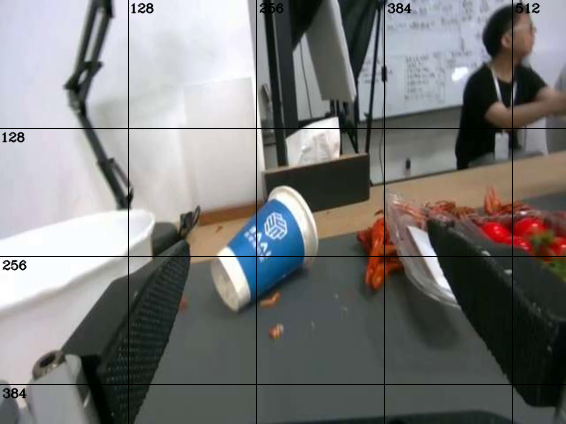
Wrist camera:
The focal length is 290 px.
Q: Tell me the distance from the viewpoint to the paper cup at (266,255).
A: Roughly 32.3 cm.
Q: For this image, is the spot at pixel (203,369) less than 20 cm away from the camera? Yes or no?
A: No.
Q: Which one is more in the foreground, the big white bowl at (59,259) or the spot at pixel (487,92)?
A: The big white bowl at (59,259).
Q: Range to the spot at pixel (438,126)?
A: Roughly 273.9 cm.
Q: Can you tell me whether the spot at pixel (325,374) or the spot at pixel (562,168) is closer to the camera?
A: The spot at pixel (325,374).
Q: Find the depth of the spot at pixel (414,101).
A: Roughly 247.0 cm.
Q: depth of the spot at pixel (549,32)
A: Roughly 234.8 cm.
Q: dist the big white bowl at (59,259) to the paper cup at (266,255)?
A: Roughly 27.4 cm.
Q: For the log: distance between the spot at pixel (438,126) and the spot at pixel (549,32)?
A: Roughly 93.9 cm.
